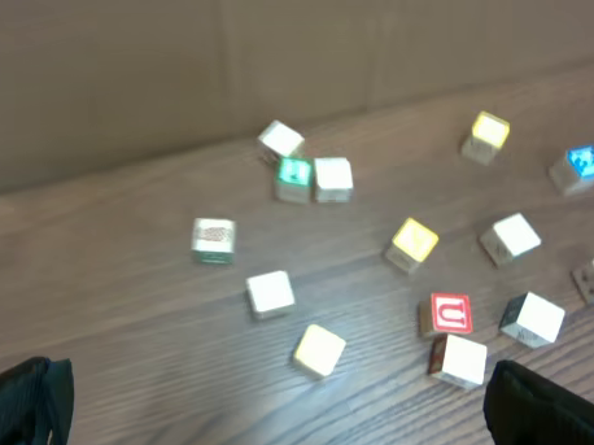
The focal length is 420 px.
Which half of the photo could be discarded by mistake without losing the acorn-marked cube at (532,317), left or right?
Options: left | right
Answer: left
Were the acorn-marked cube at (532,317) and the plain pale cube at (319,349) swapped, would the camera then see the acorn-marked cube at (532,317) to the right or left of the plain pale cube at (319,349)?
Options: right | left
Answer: left
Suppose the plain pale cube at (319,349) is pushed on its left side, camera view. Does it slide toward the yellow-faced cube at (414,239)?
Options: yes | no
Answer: yes
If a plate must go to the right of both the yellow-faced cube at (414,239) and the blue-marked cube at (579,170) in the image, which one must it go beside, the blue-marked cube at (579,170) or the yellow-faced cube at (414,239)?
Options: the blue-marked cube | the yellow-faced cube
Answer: the blue-marked cube
